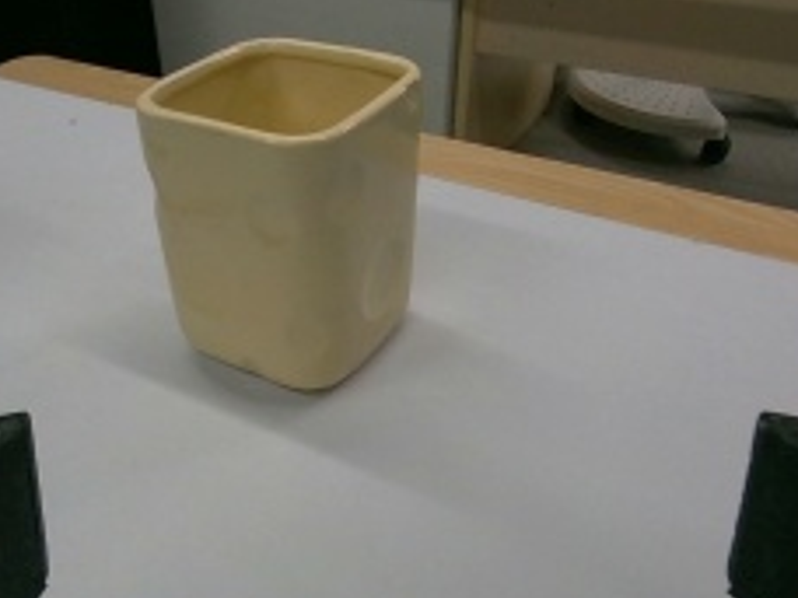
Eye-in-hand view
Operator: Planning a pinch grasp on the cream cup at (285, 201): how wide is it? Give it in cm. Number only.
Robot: 9.7
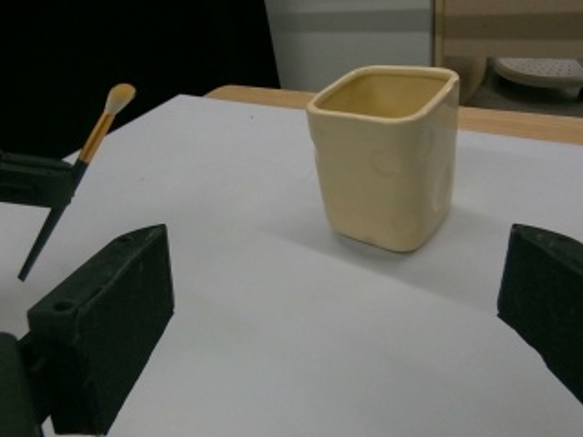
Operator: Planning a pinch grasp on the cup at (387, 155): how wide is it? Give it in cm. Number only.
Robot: 9.5
